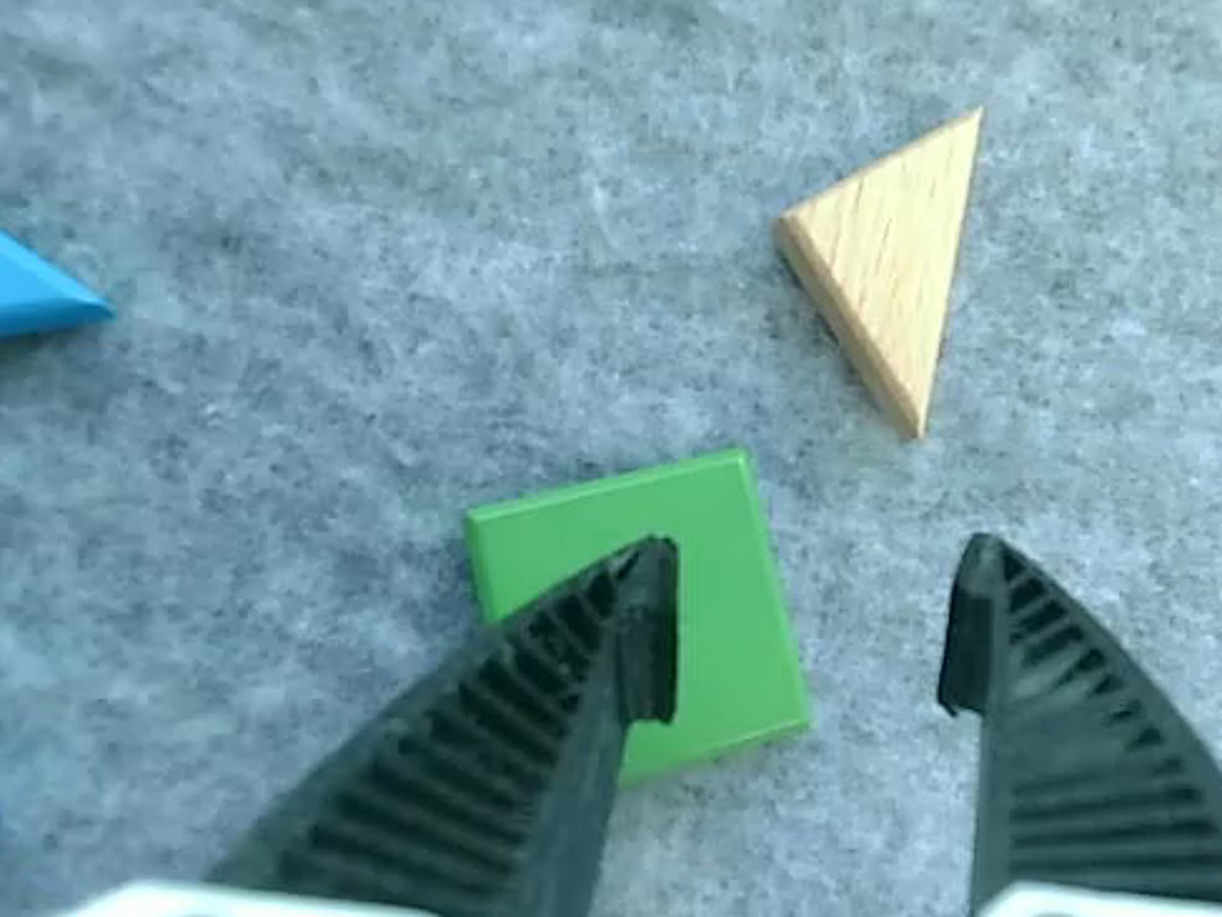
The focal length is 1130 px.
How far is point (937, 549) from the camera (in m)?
0.154
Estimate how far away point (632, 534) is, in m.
0.137
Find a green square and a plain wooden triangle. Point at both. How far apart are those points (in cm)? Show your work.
Green square: at (744, 695), depth ≈ 13.6 cm
Plain wooden triangle: at (872, 246), depth ≈ 14.9 cm
Difference across the image ≈ 5.8 cm
Depth difference = 14.9 − 13.6 = 1.3 cm
Distance = √(difference across the image² + depth difference²) = √(5.8² + 1.3²) = 5.9 cm
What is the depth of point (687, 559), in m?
0.137
